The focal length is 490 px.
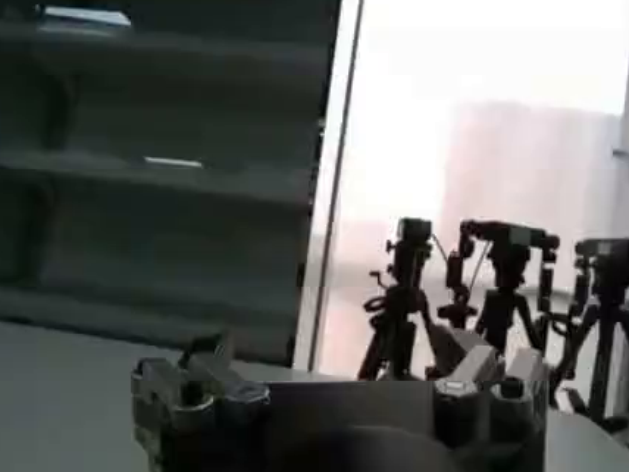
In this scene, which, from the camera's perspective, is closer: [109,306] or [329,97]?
[329,97]

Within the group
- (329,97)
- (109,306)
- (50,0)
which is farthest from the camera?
(50,0)

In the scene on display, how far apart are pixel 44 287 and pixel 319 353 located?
2.811ft

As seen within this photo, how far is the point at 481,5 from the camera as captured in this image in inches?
65.84

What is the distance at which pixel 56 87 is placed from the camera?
1.556m

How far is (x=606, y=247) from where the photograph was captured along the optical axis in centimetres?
122.1

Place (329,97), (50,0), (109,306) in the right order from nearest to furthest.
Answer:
(329,97)
(109,306)
(50,0)

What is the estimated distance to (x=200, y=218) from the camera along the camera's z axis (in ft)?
4.993

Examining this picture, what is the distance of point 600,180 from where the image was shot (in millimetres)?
1624

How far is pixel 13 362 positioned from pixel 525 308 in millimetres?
1117

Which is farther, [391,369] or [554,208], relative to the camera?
[554,208]

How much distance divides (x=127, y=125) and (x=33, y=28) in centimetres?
38.2

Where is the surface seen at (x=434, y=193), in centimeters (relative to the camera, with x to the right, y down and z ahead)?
(40.9, -14.5, 165.5)

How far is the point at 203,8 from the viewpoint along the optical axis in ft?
5.250

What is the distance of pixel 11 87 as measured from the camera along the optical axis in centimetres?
138.0

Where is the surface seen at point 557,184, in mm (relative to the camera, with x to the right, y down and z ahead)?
(829, -175, 1636)

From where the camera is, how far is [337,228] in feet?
5.348

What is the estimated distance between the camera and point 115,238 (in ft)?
5.083

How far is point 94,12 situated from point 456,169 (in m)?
1.323

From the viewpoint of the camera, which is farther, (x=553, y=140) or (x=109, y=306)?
(x=553, y=140)

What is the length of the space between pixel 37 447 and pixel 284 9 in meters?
1.503

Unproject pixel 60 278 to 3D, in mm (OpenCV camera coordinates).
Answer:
(-803, 135, 1553)

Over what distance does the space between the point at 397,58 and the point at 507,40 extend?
0.386 m
